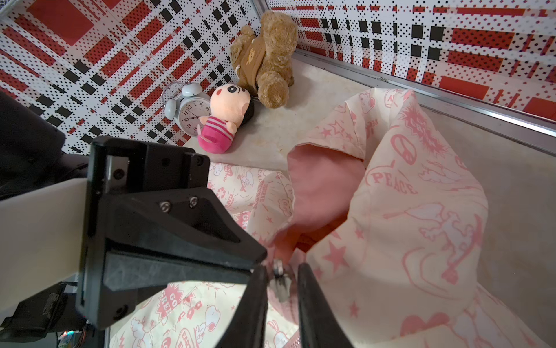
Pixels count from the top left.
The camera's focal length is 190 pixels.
Input: How far forward of the tool tip is the small doll, along the tool axis? Tell me briefly.
Output: About 41.3cm.
Input: how far left right up down to get on the small doll
Tell me briefly.
Output: Roughly 11.6cm to the left and 0.9cm up.
